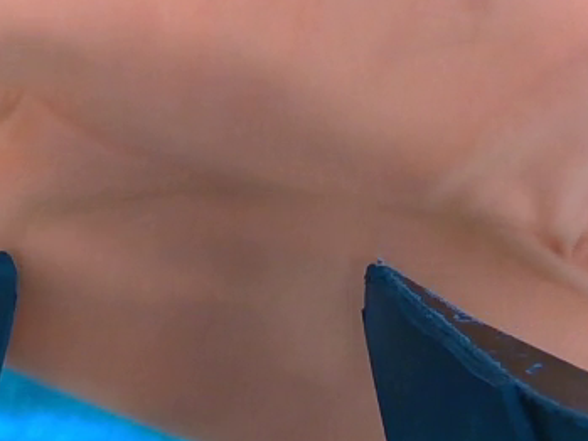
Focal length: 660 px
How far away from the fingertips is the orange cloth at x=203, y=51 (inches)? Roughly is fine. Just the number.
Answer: 2
